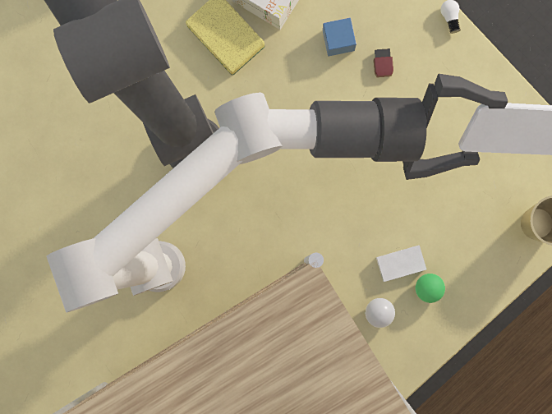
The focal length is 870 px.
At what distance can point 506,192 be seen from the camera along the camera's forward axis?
50.40 inches

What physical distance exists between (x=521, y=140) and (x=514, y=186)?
30.4 cm

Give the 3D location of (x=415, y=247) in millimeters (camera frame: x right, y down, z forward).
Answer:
(203, 59, 1259)

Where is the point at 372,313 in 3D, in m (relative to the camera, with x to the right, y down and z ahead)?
(0.138, 0.152, 1.236)

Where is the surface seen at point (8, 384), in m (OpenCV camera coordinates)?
(-0.394, 0.261, 1.282)

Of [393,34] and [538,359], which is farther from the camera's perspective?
[538,359]

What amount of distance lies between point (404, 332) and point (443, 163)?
35.3 centimetres

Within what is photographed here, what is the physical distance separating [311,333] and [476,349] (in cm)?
137.6

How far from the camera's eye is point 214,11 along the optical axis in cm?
128.3

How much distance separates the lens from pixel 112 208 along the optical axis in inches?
50.93

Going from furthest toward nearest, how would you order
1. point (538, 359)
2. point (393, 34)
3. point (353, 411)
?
point (538, 359) > point (393, 34) > point (353, 411)

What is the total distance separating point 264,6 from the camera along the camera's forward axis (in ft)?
4.082

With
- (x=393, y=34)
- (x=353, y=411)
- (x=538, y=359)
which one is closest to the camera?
(x=353, y=411)

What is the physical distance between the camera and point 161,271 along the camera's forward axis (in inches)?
44.77

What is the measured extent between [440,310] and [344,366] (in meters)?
0.633

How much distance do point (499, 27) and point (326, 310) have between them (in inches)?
59.06

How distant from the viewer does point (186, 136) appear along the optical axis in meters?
1.044

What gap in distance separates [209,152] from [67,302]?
20.8 cm

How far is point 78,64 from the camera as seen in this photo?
702 mm

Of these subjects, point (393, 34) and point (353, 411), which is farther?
point (393, 34)

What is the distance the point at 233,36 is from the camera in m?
1.280

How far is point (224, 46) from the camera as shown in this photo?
4.199 feet

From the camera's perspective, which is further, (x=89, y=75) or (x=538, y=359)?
(x=538, y=359)
